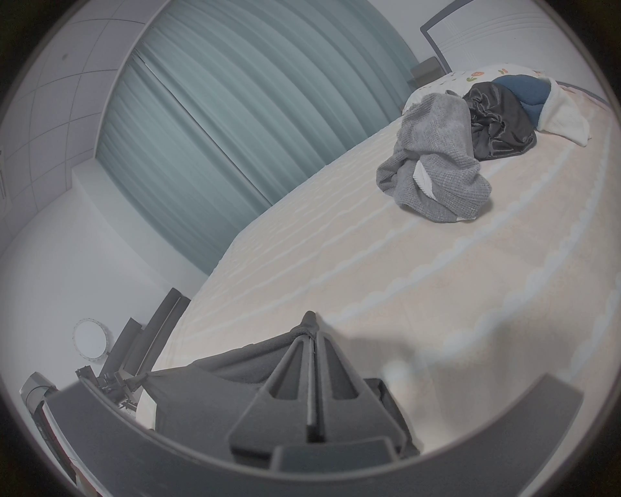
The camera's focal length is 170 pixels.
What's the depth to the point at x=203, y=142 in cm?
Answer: Roughly 111.7 centimetres from the viewpoint.
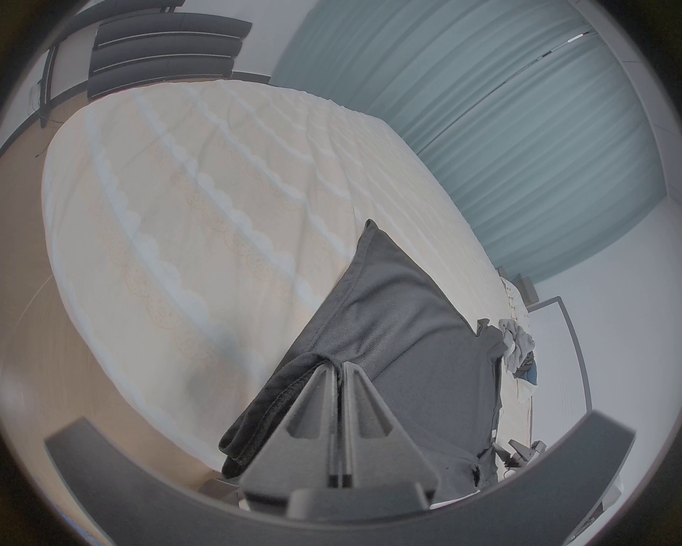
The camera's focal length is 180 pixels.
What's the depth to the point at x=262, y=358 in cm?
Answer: Roughly 12.0 centimetres from the viewpoint.
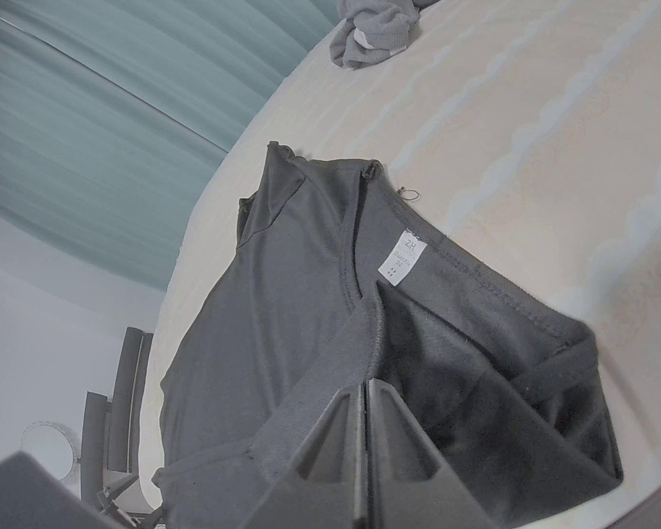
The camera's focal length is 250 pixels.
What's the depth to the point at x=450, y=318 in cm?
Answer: Roughly 11.2 centimetres from the viewpoint.
